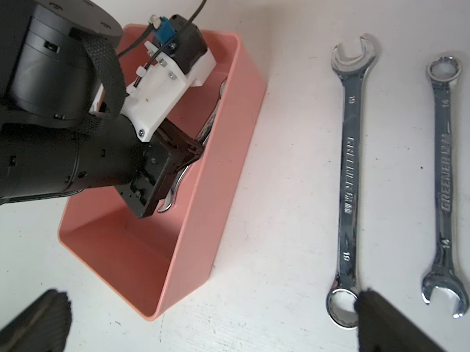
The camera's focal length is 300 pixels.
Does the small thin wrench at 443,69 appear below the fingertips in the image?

no

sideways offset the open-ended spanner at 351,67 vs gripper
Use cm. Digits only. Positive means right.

13.4

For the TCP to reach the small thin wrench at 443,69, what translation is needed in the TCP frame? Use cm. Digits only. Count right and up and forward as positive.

[19.2, 2.5, 17.6]

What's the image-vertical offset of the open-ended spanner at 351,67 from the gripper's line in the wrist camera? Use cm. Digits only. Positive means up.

1.8

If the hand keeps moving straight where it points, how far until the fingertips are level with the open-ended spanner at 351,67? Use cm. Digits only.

20.8

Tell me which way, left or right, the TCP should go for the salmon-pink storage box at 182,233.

left

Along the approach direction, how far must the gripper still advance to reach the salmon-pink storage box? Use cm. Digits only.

12.0

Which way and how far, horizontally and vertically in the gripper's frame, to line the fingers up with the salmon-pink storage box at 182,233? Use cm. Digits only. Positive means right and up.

[-1.7, -8.4]

